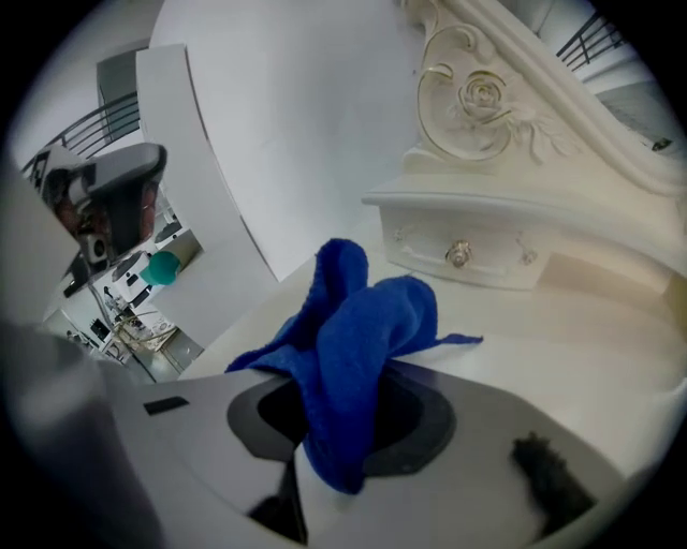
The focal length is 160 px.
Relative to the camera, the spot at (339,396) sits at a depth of 68 mm.
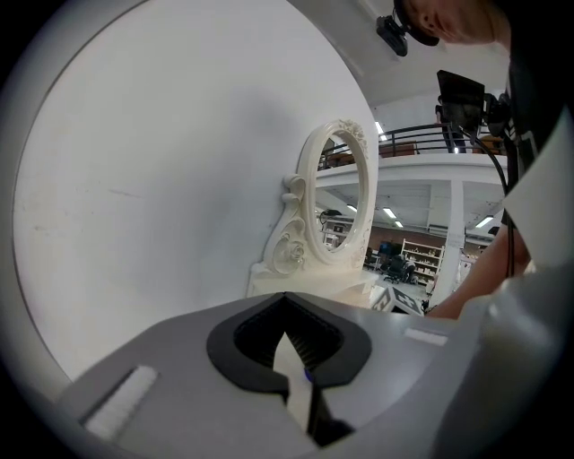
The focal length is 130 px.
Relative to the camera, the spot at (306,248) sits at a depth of 469 mm.
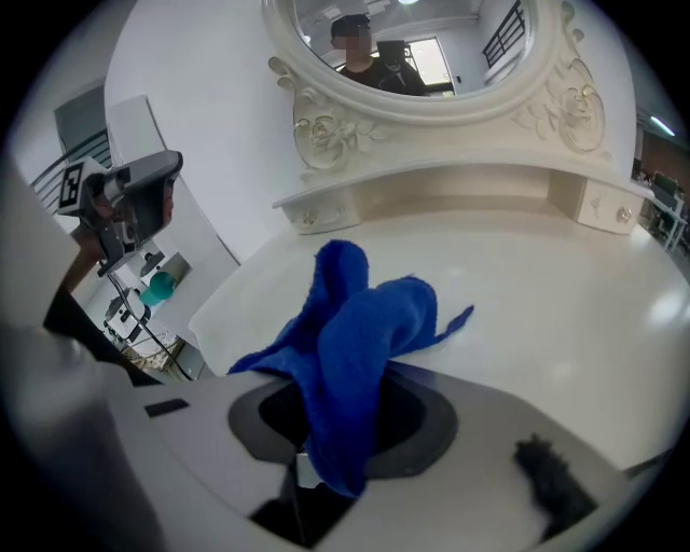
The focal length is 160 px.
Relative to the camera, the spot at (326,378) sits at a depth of 72 mm.
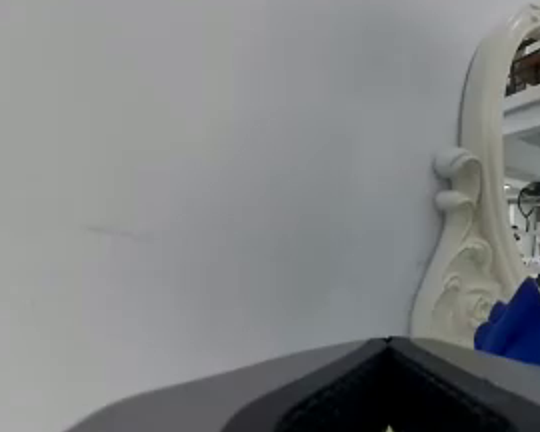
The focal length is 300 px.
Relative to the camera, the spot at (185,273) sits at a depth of 371 mm.
